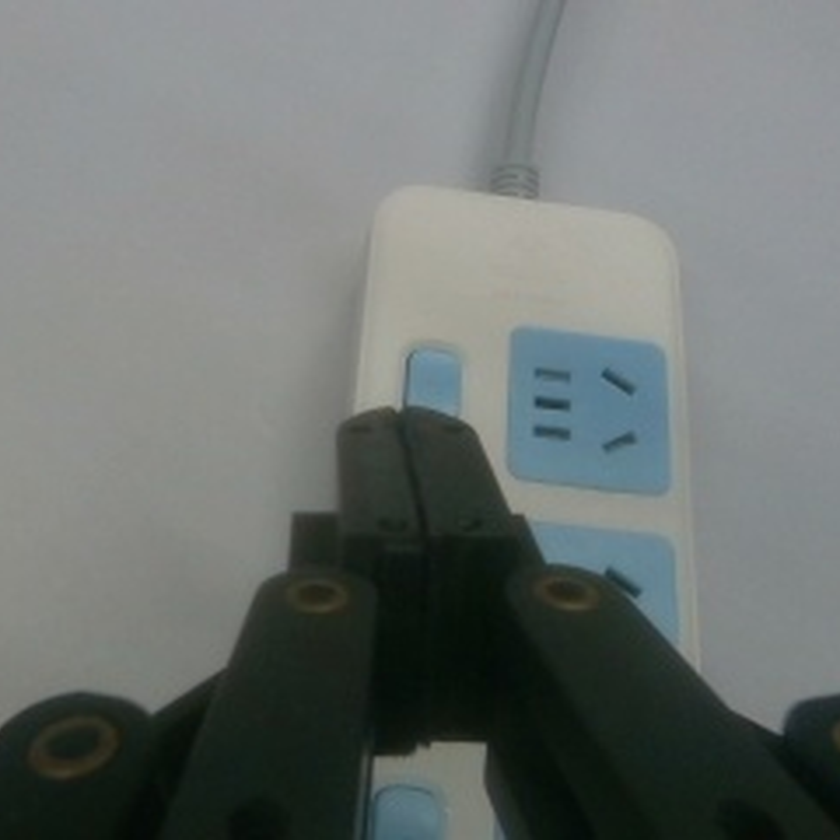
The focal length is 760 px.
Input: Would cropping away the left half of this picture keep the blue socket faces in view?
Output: yes
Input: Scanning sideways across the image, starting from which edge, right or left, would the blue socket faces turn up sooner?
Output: right
